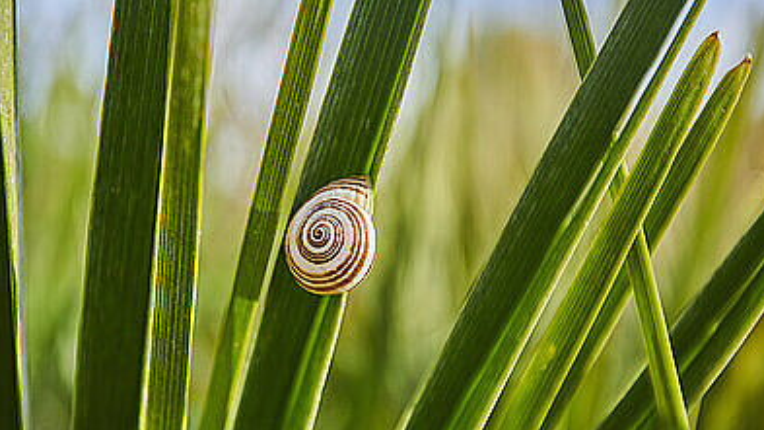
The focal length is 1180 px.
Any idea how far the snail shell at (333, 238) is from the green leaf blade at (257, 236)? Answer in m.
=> Looks like 0.015 m.
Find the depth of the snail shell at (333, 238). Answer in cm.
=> Estimated at 16.0 cm.
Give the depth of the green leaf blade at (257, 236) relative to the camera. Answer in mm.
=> It's about 149 mm away.
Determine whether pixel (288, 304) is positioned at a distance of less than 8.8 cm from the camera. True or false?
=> false
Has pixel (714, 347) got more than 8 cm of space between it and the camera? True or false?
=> true
